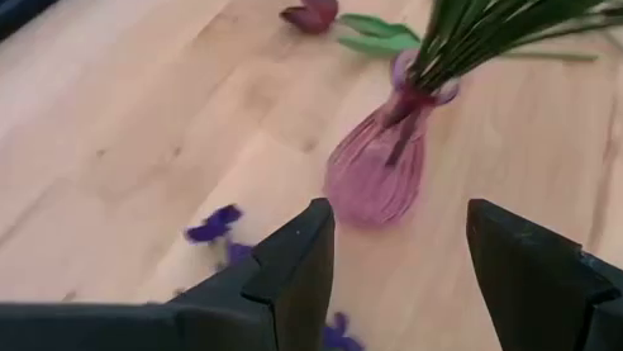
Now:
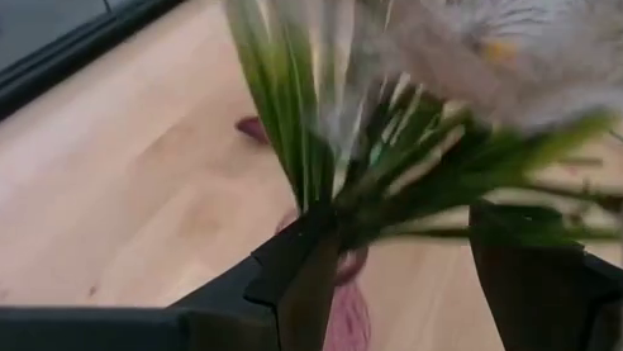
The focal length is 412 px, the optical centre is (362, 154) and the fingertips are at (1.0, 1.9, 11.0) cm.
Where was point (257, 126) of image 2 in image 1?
[304, 13]
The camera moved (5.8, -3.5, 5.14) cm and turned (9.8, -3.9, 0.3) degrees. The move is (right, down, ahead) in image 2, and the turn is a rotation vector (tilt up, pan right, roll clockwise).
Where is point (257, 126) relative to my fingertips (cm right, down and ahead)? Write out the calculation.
Match in image 1: (304, 13)
Lens distortion: small
With the camera's turn undone = (304, 13) rotated by (-9.8, 3.9, -0.3) degrees = (334, 89)
Shift in x = 334 - 257 = 77 px
Pixels from centre = 334 - 362 = -28 px
Depth = (focal length * move right - pixels from centre * move ahead) / shift = (412 * 5.8 - (-28) * 5.14) / 77 = (2389.6 - (-143.92)) / 77 = 2533.52 / 77 = 32.9 cm
Right of the camera = (x - centre x) * depth / focal length = (257 - 362) * 32.9 / 412 = -8.4 cm
Down from the camera = (y - centre y) * depth / focal length = (126 - 154) * 32.9 / 412 = -2.2 cm
From the fingertips = (right, down, depth) - fingertips = (-8.4, -2.2, 32.9) - (1.0, 1.9, 11.0) = (-9.4, -4.1, 21.9) cm
Would the fingertips close on that exact spot? no
